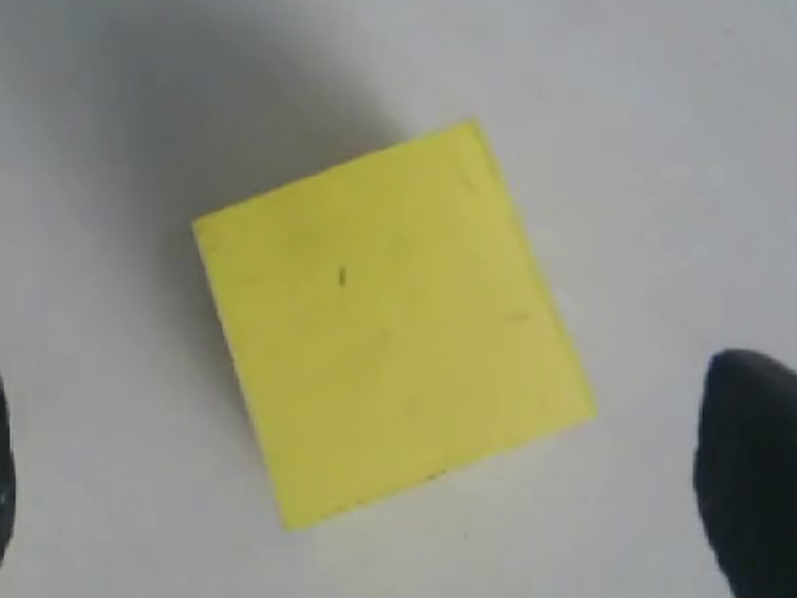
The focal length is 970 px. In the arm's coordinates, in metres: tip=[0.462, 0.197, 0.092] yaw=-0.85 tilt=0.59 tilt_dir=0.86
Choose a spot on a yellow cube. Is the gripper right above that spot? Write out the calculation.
Yellow cube: at (400, 345)
Going straight down, the gripper lands at: (373, 414)
Gap right in the picture ≈ 0.005 m
Gap up in the picture ≈ 0.013 m
Picture right, in the arm's axes = (cos(yaw), sin(yaw)) = (cos(-0.85), sin(-0.85)) = (0.660, -0.751)
Picture up, in the arm's axes = (-sin(yaw), cos(yaw)) = (0.751, 0.660)
Move = gap right × picture right + gap up × picture up = 0.005 × (0.660, -0.751) + 0.013 × (0.751, 0.660) = (0.013, 0.005) m
Goal = tip + move = (0.462, 0.197) + (0.013, 0.005) = (0.475, 0.202) m
Distance to move = √(0.013² + 0.005²) = 0.014 m
Lined up (within 0.02 m)? 0.014 < 0.02, so yes
